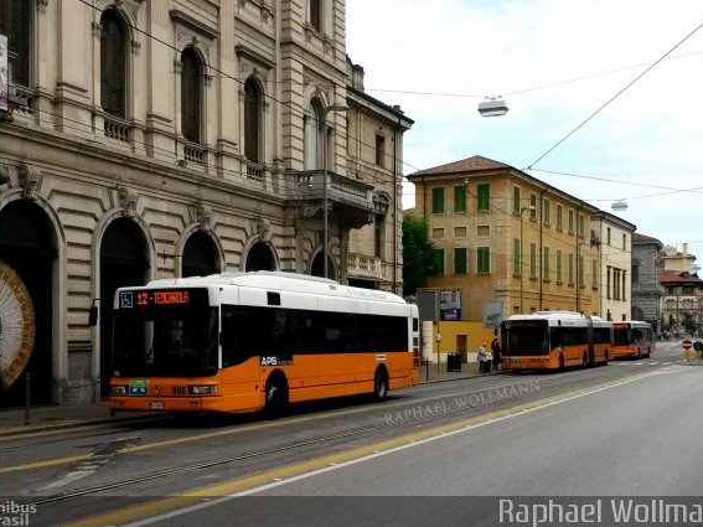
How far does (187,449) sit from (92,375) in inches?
420

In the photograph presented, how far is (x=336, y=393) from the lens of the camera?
862 inches

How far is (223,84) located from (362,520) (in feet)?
76.5

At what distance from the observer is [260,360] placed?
18.5 meters

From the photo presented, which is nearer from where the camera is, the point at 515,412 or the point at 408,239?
the point at 515,412

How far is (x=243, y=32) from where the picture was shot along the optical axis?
1220 inches

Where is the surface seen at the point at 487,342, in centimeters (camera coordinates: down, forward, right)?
(493, 5720, 847)

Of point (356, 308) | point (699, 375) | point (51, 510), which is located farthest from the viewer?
point (699, 375)

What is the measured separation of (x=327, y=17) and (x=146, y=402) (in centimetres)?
2352

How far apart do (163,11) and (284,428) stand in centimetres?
1486

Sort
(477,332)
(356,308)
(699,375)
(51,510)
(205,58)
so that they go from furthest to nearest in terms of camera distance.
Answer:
(477,332) > (699,375) > (205,58) > (356,308) > (51,510)

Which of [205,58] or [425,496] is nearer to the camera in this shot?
[425,496]

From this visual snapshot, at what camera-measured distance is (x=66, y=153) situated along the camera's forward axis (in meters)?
22.5

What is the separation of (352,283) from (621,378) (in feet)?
38.4

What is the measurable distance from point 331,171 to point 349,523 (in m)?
26.8

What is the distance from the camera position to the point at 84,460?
1222 cm

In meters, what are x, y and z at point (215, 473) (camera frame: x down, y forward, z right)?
(2.51, 11.02, -1.64)

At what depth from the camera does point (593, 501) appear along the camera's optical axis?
924 cm

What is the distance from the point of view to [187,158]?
91.9 feet

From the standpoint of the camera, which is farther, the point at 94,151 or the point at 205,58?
the point at 205,58

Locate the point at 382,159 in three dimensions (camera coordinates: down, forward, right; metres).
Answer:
(-5.04, 44.55, 1.50)

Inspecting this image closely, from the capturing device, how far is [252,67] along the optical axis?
31.5 meters

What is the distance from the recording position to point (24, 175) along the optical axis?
2112 cm
